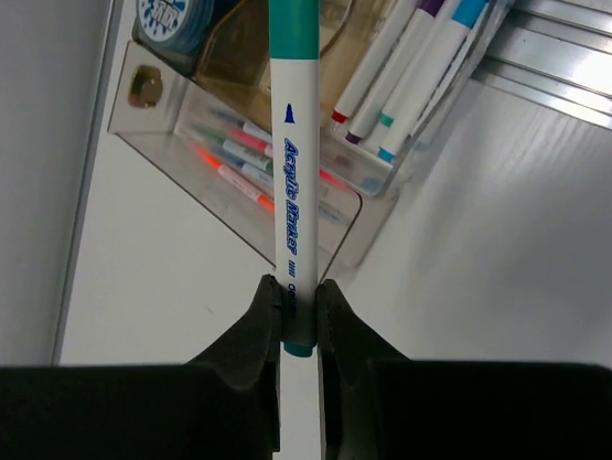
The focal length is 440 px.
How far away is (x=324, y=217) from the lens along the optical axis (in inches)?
13.08

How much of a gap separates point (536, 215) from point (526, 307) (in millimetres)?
57

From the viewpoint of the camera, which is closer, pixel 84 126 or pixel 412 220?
pixel 412 220

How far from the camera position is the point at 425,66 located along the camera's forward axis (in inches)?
10.27

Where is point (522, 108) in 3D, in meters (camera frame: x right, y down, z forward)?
(0.128, -0.072, 0.253)

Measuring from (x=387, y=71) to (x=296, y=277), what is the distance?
194 millimetres

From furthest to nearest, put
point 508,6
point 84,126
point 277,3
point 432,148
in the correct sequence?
1. point 84,126
2. point 432,148
3. point 508,6
4. point 277,3

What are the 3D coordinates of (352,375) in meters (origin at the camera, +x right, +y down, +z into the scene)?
(0.007, 0.023, 0.068)

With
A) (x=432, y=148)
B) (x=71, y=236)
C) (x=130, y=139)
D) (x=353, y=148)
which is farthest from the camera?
(x=71, y=236)

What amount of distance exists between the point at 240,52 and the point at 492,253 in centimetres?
22.4

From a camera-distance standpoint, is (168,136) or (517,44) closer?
(517,44)

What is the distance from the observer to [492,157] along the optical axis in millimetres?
265

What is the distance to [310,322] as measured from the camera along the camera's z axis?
5.26 inches

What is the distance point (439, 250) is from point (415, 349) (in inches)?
2.94

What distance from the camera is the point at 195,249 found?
41.8cm

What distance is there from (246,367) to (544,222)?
0.777 ft

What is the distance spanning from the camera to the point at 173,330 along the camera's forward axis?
0.453 m

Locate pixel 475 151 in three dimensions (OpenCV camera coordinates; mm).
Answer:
(107, -49, 270)

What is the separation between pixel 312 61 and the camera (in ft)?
0.342

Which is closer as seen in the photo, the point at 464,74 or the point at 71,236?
the point at 464,74

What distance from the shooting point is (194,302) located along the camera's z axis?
0.429 m

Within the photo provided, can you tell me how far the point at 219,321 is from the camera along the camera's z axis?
414 millimetres
